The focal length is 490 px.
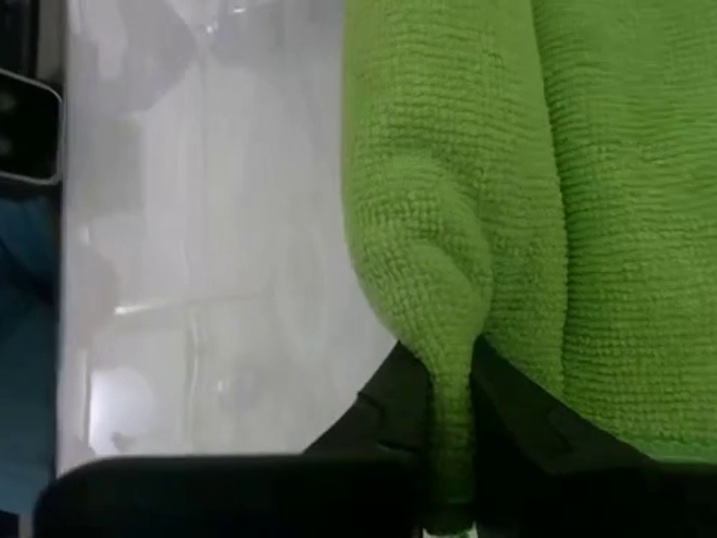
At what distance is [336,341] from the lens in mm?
151

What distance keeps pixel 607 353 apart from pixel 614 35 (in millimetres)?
78

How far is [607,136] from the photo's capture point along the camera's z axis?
11.1 centimetres

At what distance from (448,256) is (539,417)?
0.039m

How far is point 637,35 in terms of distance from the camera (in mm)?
113

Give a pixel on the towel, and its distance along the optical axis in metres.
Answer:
(445, 380), 0.085 metres

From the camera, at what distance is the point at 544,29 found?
0.390ft

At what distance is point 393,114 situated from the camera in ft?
0.335

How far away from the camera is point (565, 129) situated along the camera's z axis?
11.4 centimetres

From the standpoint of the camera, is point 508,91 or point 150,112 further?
point 150,112

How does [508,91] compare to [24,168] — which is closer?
[508,91]

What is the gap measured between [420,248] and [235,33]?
13.0 centimetres

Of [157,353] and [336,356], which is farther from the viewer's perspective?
[157,353]

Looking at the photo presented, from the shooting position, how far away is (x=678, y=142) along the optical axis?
0.350 feet

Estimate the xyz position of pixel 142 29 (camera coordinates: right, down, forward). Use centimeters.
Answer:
(-8.7, -9.8, 20.5)

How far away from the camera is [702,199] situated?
0.338 ft

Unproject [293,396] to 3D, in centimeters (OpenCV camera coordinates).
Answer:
(-2.0, 4.1, 15.7)

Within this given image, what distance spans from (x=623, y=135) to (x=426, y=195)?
5.5 cm
